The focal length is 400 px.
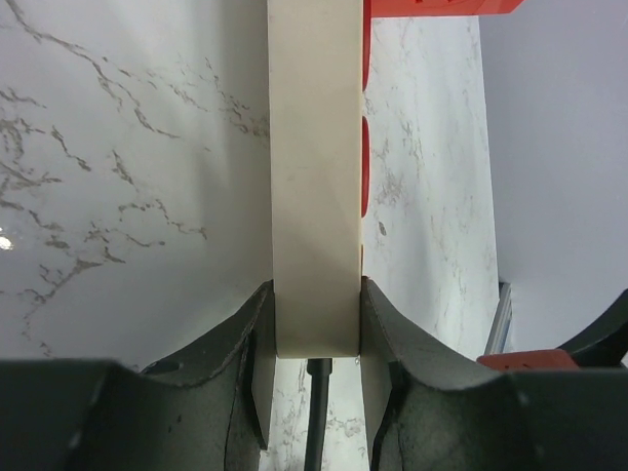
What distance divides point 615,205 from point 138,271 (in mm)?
595

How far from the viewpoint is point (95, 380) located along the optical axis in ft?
0.118

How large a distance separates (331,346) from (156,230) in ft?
0.221

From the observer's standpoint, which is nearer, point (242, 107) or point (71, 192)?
point (71, 192)

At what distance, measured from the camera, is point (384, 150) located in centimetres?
24.3

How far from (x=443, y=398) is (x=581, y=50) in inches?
20.24

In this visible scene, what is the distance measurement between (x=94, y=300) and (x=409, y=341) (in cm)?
8.3

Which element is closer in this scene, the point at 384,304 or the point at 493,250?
the point at 384,304

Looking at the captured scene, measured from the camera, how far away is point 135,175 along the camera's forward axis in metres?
0.115

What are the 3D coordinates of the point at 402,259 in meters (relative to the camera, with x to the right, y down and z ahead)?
(0.062, 0.016, 0.280)

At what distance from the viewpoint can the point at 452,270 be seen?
1.257 feet

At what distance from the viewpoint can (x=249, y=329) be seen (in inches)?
3.74

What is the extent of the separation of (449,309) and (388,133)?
0.708ft

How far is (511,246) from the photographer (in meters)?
0.632

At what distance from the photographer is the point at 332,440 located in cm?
22.1

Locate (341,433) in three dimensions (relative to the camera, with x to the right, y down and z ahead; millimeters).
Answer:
(16, 113, 228)

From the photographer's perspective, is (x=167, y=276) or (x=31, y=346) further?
(x=167, y=276)

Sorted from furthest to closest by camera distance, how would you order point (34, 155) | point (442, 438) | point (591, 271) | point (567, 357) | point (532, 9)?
point (591, 271) → point (532, 9) → point (567, 357) → point (34, 155) → point (442, 438)

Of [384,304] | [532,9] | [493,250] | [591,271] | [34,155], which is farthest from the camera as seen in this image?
[591,271]

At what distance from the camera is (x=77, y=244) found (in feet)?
0.340

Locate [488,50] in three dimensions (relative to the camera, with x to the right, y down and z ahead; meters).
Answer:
(0.205, -0.217, 0.464)

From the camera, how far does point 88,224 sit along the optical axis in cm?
10.5

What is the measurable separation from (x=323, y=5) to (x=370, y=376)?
11.0 cm
